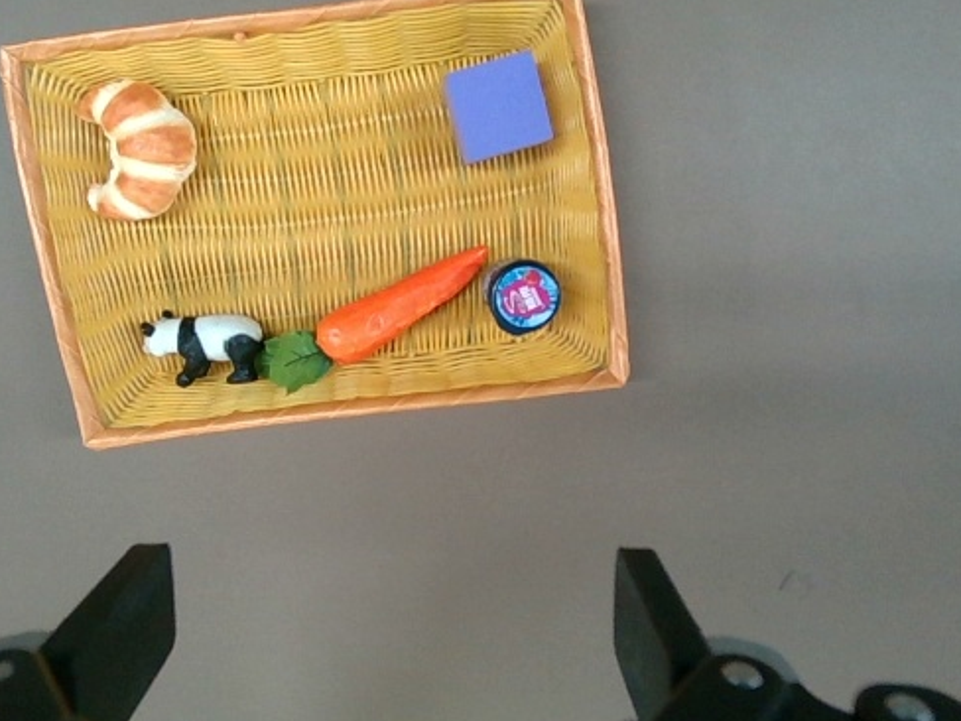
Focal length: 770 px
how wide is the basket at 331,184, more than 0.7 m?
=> no
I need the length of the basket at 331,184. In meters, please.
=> It's 0.395 m long.
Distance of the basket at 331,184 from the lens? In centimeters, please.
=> Approximately 57.7 cm.
